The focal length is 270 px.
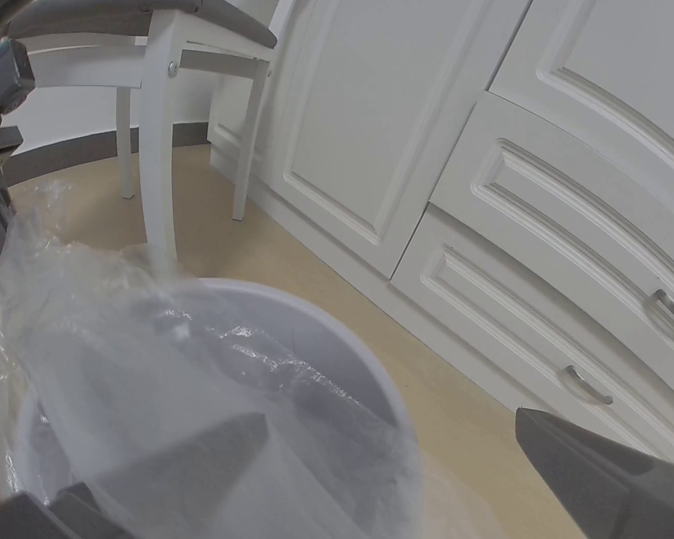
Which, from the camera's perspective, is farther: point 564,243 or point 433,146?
point 433,146

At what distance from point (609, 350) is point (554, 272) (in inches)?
6.28

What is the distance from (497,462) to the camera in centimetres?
33.6

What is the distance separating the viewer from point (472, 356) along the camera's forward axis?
0.446 metres

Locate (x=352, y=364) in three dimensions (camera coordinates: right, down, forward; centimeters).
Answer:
(1.0, 6.8, 18.6)

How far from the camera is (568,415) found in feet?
1.076

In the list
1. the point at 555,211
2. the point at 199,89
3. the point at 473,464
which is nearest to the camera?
the point at 555,211

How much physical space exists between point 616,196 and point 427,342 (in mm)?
416

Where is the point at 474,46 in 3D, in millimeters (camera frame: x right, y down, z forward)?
(175, -317, 278)

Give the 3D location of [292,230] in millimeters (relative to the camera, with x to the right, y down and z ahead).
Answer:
(-114, -98, 687)

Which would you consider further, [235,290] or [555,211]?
[555,211]

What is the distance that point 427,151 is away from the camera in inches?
15.03

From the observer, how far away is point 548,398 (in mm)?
349

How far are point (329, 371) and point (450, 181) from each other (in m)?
0.313

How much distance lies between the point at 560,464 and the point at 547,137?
36.1cm

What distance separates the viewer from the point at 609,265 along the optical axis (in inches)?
9.28

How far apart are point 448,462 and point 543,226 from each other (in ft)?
1.245

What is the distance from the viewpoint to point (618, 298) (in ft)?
0.763

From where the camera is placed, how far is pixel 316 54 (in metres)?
0.455

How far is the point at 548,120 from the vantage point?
0.822 feet

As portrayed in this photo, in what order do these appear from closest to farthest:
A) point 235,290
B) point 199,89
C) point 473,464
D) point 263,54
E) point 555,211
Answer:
1. point 235,290
2. point 555,211
3. point 473,464
4. point 263,54
5. point 199,89

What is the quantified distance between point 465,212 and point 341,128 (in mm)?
283

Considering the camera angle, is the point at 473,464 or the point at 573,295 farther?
the point at 473,464
